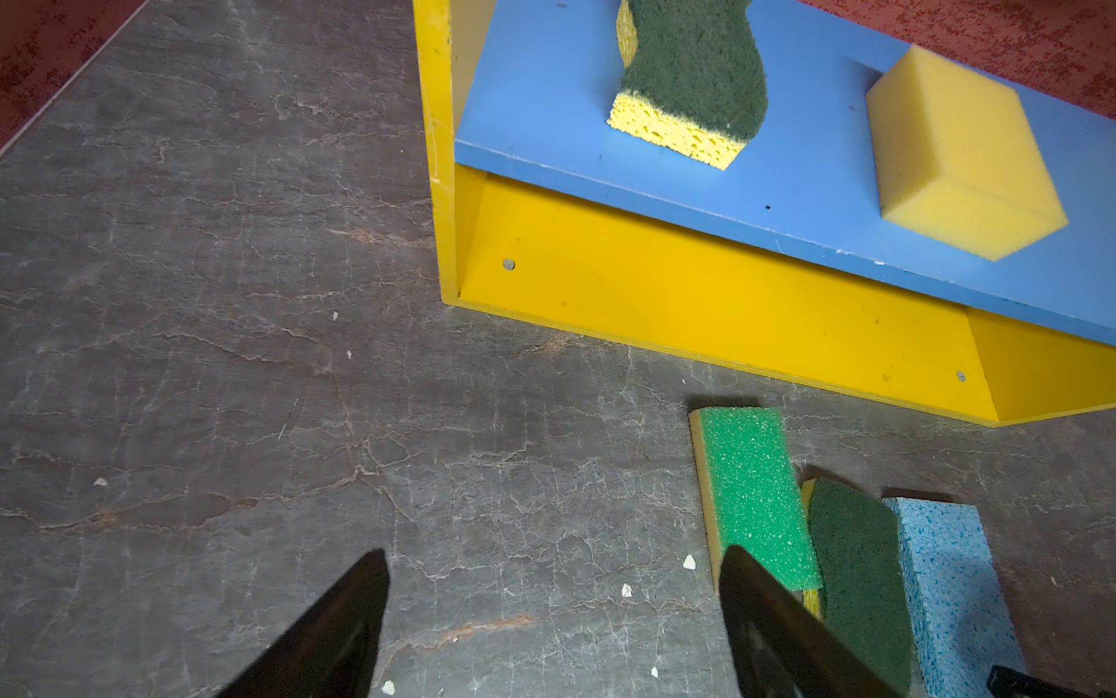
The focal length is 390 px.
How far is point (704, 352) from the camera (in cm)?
31.5
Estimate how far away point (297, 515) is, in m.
0.229
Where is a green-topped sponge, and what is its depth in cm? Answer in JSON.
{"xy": [854, 527], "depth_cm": 27.4}
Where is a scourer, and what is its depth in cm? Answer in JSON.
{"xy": [746, 476], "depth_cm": 27.4}
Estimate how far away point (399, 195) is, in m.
0.319
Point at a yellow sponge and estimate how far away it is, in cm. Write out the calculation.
Position in the image: (966, 187)
Opposite edges: (908, 50), (991, 259)
Span in pixels = √((991 − 908)² + (259 − 50)²) = 225 px
Actual span ≈ 11.7 cm
Distance = focal length × actual span ÷ span in pixels = 390 × 11.7 ÷ 225 = 20.3 cm
